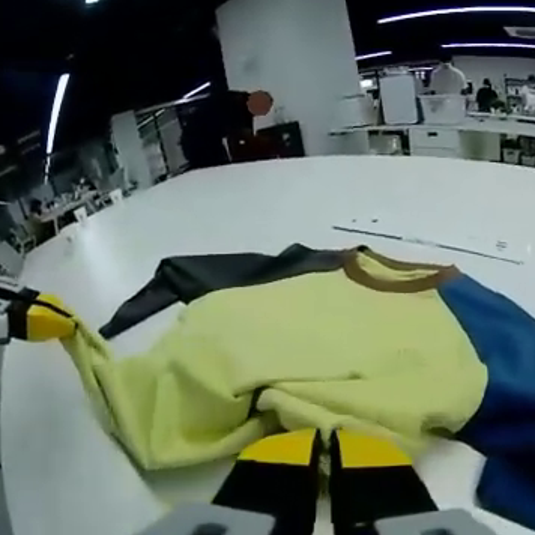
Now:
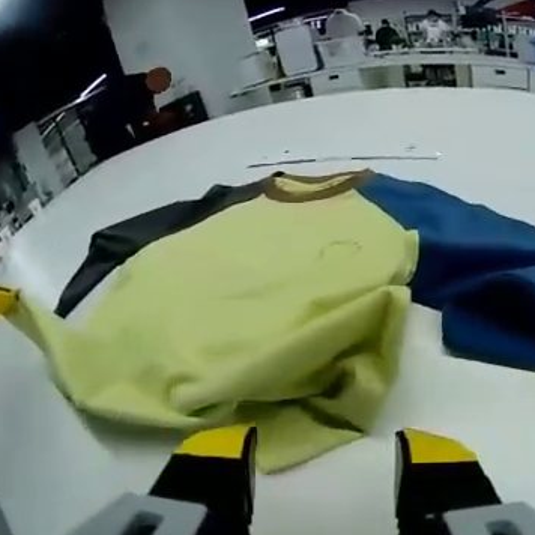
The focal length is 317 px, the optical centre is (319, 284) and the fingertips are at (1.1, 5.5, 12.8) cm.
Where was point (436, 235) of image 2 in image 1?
[507, 370]
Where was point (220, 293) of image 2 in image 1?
[275, 375]
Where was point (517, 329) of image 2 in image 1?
out of view
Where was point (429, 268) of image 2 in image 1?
[490, 407]
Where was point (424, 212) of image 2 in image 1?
[500, 336]
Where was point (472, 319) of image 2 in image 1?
[513, 476]
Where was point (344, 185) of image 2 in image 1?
[427, 282]
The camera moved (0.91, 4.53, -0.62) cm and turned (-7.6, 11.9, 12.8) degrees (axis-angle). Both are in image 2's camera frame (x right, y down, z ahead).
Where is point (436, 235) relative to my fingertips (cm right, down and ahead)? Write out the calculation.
In image 1: (507, 370)
Lens distortion: too large to triangulate
Depth ≈ 21.9 cm
Right of the camera ≈ 8.5 cm
Down from the camera ≈ -3.6 cm
Offset = (right, down, depth) - fingertips = (8.5, -3.6, 21.9) - (1.1, 5.5, 12.8) = (7.4, -9.1, 9.1) cm
Is that point where the fingertips would close? no
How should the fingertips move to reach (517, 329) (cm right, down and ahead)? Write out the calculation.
In image 1: out of view, so can't triangulate
Depth ≈ 15.8 cm
Right of the camera ≈ 11.5 cm
Down from the camera ≈ 2.7 cm
Offset = (right, down, depth) - fingertips = (11.5, 2.7, 15.8) - (1.1, 5.5, 12.8) = (10.4, -2.8, 3.0) cm
Is that point where the fingertips would close? no
